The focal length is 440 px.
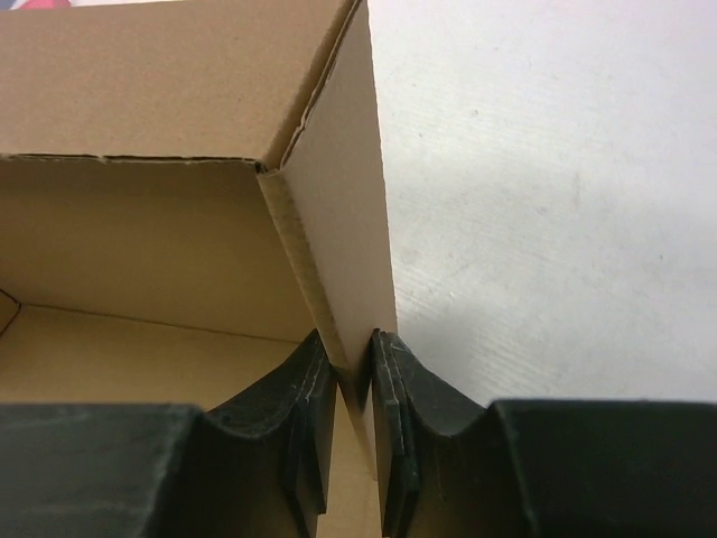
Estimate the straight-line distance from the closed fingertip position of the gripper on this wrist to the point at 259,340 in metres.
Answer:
0.116

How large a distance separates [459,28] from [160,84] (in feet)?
0.976

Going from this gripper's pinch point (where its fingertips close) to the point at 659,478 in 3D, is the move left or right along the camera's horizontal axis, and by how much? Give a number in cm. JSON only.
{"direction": "right", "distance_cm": 2.3}

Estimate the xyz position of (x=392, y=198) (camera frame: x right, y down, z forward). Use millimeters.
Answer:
(25, -47, 301)

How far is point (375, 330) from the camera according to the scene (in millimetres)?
142

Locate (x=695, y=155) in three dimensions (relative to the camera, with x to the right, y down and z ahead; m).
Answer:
(0.193, -0.064, 0.248)

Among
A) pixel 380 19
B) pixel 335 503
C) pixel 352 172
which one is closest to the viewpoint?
pixel 352 172

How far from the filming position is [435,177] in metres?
0.296

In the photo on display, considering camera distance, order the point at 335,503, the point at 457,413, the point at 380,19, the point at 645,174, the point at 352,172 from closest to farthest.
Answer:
1. the point at 457,413
2. the point at 352,172
3. the point at 335,503
4. the point at 645,174
5. the point at 380,19

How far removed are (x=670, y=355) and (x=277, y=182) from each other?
9.28 inches

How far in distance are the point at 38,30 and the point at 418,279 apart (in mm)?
215

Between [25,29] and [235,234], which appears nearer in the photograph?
[25,29]

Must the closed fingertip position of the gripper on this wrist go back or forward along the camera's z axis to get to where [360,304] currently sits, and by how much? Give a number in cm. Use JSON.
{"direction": "back", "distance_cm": 2.2}

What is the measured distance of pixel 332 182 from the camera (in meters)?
0.097

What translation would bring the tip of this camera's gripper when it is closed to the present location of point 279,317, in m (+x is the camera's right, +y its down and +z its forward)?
(-0.036, 0.007, 0.075)

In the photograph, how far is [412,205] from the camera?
295mm

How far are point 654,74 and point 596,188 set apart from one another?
8.4 cm

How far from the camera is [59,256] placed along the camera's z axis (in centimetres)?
21.3

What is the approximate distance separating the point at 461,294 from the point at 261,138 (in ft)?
0.691

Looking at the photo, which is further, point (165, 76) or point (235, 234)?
point (235, 234)

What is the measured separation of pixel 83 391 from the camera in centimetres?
25.3

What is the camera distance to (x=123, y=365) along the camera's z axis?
10.14 inches

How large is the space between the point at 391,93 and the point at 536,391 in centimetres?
22.8

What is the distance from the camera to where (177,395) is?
0.243 metres

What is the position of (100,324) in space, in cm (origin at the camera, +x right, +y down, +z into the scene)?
(-15.8, 3.5, 27.0)

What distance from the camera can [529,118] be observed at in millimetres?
287
